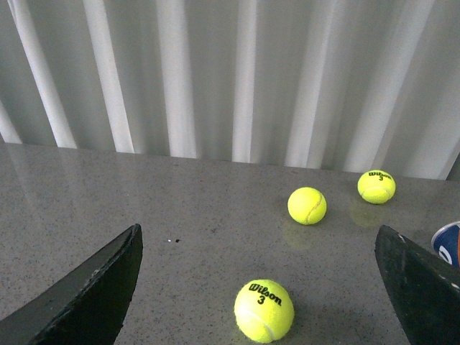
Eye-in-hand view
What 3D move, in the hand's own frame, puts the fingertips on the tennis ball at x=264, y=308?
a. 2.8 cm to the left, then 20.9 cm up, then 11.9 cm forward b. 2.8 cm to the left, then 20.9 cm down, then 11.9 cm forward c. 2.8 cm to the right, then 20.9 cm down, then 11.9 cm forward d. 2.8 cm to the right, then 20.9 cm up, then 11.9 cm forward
c.
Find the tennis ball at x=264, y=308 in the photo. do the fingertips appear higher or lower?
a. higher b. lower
a.
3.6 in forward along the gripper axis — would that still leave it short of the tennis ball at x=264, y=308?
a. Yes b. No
a.
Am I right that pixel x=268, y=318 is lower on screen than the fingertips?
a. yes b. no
a.
